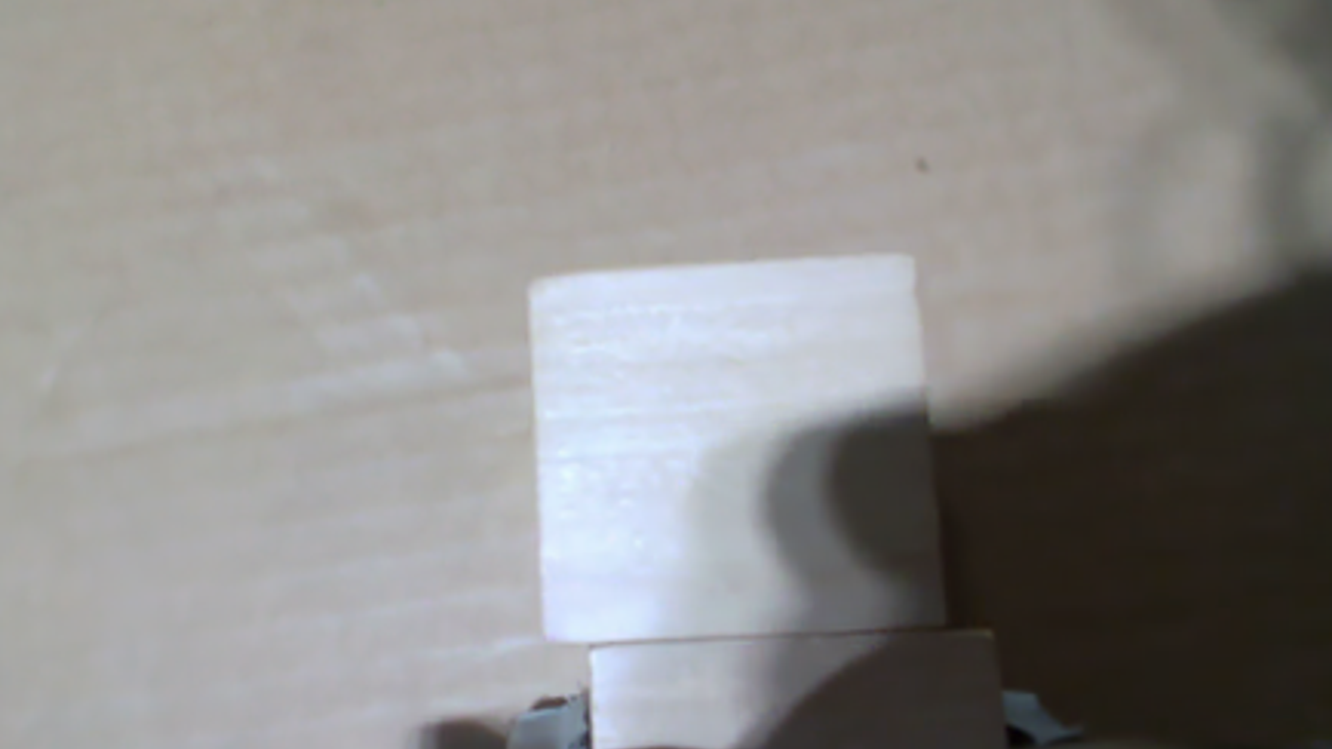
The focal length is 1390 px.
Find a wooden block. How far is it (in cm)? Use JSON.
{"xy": [728, 376], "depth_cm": 17.4}
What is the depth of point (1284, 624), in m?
0.214
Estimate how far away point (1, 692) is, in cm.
23.1
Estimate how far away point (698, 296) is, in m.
0.175
